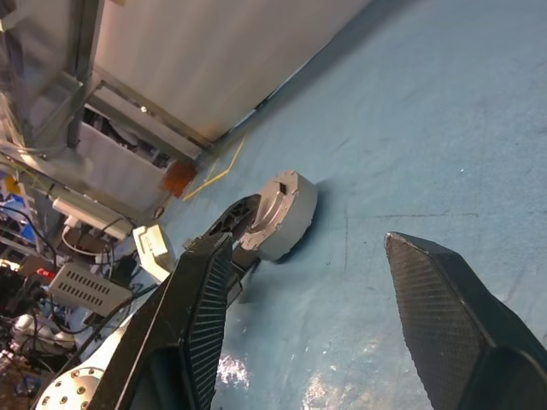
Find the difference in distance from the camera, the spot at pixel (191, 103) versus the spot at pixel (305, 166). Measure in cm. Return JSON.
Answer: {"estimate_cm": 48.9}
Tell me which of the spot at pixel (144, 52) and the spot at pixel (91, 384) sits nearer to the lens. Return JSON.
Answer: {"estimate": "spot at pixel (91, 384)"}
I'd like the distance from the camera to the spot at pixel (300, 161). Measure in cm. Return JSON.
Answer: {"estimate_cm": 43.8}
